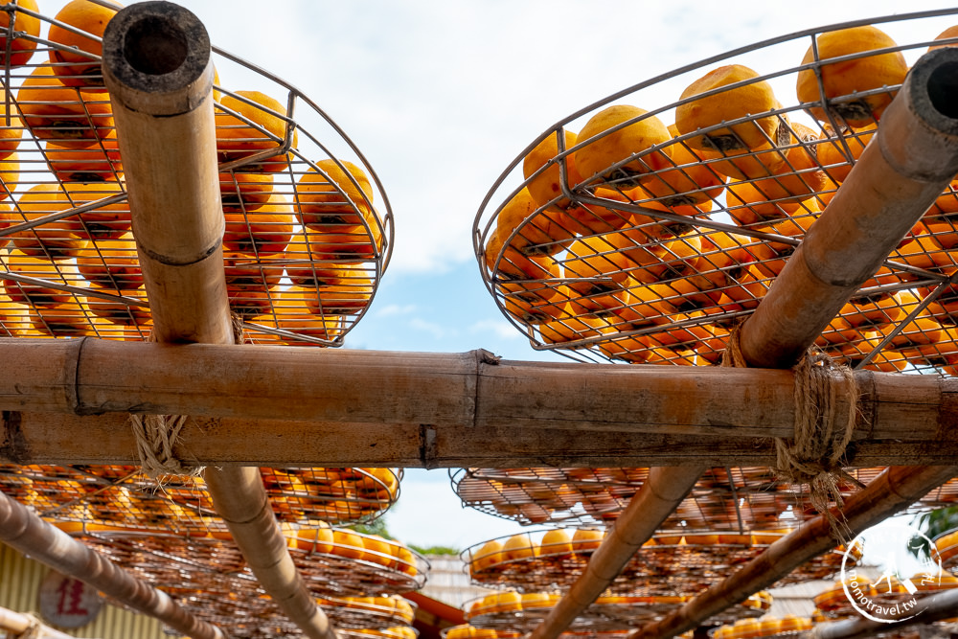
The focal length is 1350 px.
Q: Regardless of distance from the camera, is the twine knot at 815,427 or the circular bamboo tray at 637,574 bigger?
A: the circular bamboo tray
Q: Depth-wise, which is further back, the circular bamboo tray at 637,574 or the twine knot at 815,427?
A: the circular bamboo tray
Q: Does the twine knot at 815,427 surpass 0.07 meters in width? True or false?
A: true
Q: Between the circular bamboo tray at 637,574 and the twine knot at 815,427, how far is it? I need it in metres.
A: 1.58 meters
